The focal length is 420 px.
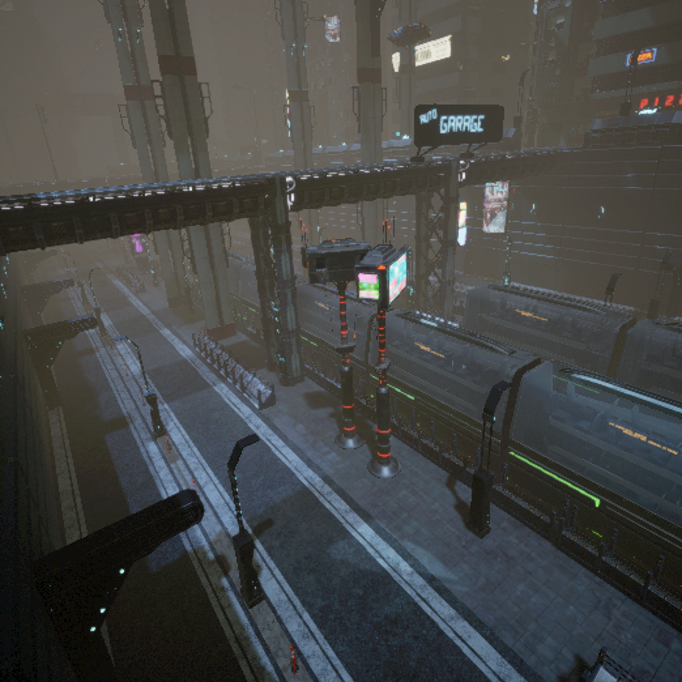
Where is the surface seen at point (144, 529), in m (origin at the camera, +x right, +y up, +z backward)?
(-4.67, -4.43, -9.99)

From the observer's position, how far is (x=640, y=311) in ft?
109

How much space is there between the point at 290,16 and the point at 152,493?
139 feet

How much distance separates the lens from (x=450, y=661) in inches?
467

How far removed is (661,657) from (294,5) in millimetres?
48998

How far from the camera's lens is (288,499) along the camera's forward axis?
17197 millimetres

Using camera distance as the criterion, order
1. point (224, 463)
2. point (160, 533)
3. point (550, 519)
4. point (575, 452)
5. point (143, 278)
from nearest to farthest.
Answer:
point (160, 533) → point (550, 519) → point (575, 452) → point (224, 463) → point (143, 278)

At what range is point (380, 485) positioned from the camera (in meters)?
17.7

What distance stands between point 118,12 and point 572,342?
3891 cm

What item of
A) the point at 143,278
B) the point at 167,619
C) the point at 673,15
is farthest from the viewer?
the point at 143,278

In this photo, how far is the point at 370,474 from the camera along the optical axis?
60.0 ft

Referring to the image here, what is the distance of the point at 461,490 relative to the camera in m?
17.3

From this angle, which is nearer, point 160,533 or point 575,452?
point 160,533

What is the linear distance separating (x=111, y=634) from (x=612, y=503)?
16.1m

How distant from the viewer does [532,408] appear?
17082mm

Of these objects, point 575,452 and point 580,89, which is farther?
point 580,89

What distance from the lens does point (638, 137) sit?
1203 inches

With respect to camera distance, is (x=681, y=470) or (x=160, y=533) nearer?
(x=160, y=533)

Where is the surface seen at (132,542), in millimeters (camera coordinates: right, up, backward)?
(-4921, -4712, -9943)

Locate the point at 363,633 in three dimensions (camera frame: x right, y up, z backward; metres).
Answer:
(0.62, -8.29, -12.56)

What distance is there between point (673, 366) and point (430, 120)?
52.9ft

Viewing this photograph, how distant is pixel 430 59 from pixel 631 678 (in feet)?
204

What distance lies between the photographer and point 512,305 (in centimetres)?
3597
